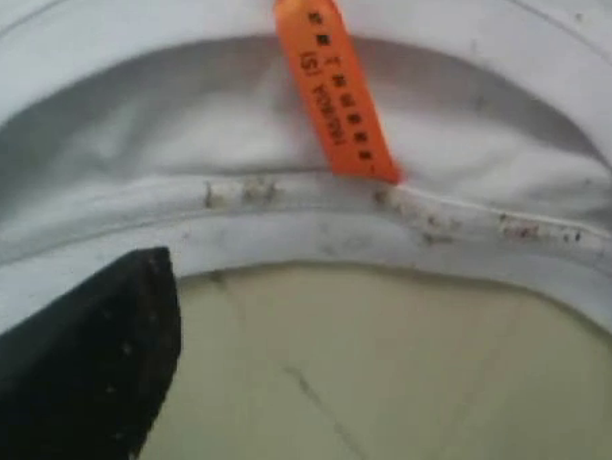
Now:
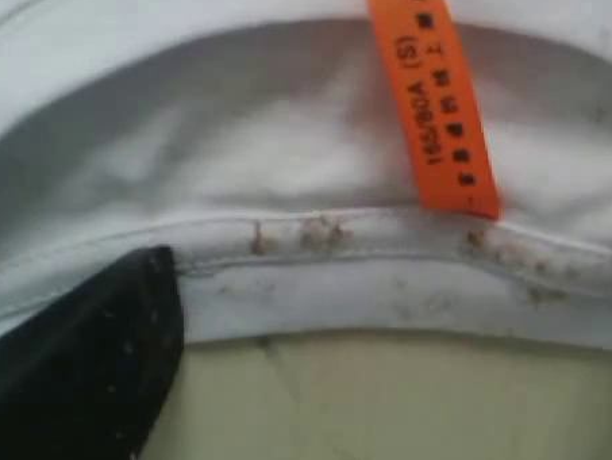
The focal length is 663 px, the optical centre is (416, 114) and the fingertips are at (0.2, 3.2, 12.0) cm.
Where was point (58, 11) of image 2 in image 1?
[37, 32]
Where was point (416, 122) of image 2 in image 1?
[322, 114]
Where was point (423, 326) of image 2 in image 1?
[344, 260]
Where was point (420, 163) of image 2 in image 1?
[328, 143]
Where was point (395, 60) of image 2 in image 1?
[300, 69]
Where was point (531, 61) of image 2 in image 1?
[420, 63]
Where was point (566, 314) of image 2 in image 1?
[453, 253]
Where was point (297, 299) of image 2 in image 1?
[243, 241]
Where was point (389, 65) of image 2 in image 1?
[296, 73]
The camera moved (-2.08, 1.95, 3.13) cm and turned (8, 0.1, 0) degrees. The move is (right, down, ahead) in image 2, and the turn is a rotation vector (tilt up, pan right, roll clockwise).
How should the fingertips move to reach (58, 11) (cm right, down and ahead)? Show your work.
Match in image 1: (37, 32)
Lens distortion: small
With the camera's turn undone = (37, 32) rotated by (-8, -0.1, 0) degrees = (38, 125)
Shift in y = 125 − 11 = 114 px
Pixels from centre = 125 − 114 = 11 px
Depth = (focal length × move down − pixels from centre × move ahead) ÷ shift = (663 × 1.95 − 11 × 3.13) ÷ 114 = (1292.85 − 34.43) ÷ 114 = 1258.42 ÷ 114 = 11.0 cm
Right of the camera = (x − centre x) × depth ÷ focal length = (58 − 416) × 11.0 ÷ 663 = -5.9 cm
Down from the camera = (y − centre y) × depth ÷ focal length = (11 − 114) × 11.0 ÷ 663 = -1.7 cm
From the fingertips = (right, down, depth) − fingertips = (-5.9, -1.7, 11.0) − (0.2, 3.2, 12.0) = (-6.1, -4.9, -1.0) cm
Would the fingertips close on that exact spot? no
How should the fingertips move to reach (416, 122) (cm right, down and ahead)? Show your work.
Match in image 1: (322, 114)
Lens distortion: small
With the camera's turn undone = (322, 114) rotated by (-8, -0.1, 0) degrees = (320, 207)
Shift in x = 320 − 416 = -96 px
Pixels from centre = 320 − 416 = -96 px
Depth = (focal length × move right − pixels from centre × move ahead) ÷ shift = (663 × (-2.08) − (-96) × 3.13) ÷ (-96) = (-1379.04 − (-300.48)) ÷ (-96) = -1078.56 ÷ (-96) = 11.2 cm
Right of the camera = (x − centre x) × depth ÷ focal length = (416 − 416) × 11.2 ÷ 663 = 0.0 cm
Down from the camera = (y − centre y) × depth ÷ focal length = (122 − 114) × 11.2 ÷ 663 = 0.1 cm
From the fingertips = (right, down, depth) − fingertips = (0.0, 0.1, 11.2) − (0.2, 3.2, 12.0) = (-0.2, -3.1, -0.8) cm
Would the fingertips close on that exact spot? no
